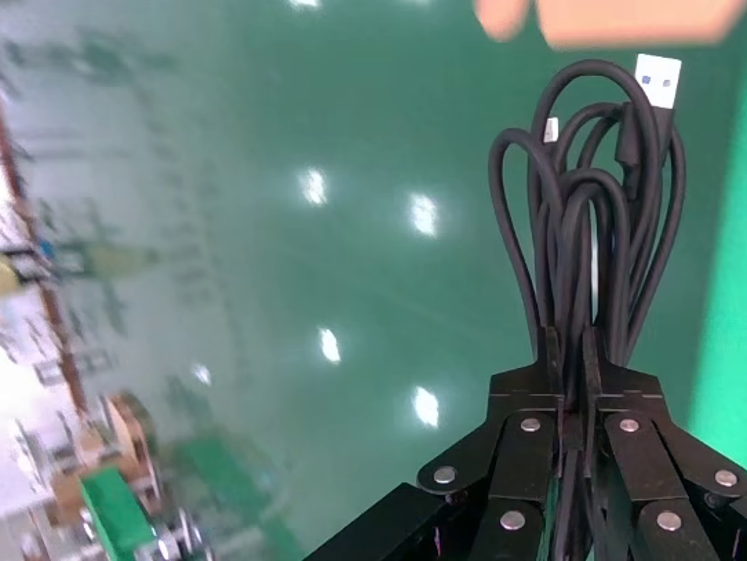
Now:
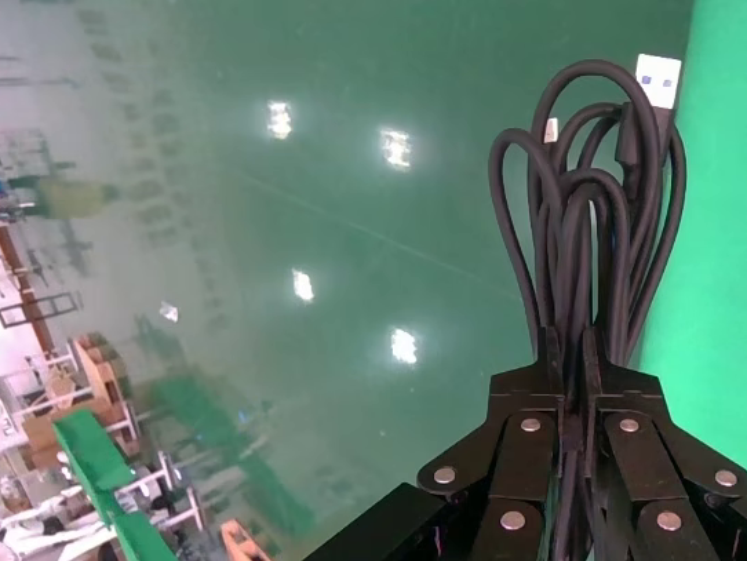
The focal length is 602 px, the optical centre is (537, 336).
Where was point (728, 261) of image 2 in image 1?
out of view
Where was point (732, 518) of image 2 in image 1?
on the gripper
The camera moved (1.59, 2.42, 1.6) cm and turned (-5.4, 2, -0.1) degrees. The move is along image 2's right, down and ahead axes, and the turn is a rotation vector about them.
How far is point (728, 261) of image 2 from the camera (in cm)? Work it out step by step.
Match in image 1: out of view, so can't triangulate
Estimated depth ≈ 42.4 cm
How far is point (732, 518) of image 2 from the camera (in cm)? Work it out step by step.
Match in image 1: it moves with the camera, so can't triangulate
Estimated depth ≈ 10.0 cm
